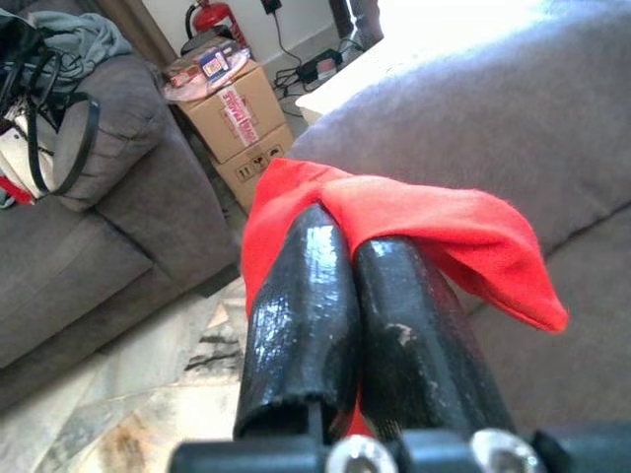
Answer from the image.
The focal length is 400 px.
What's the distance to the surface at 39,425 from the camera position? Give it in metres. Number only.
1.034
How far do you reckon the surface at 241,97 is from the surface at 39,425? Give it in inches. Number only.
39.2
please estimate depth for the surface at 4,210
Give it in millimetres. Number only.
914
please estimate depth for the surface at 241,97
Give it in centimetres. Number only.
100.3
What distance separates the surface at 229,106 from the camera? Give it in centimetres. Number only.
100.3
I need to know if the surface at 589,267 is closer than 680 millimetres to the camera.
yes
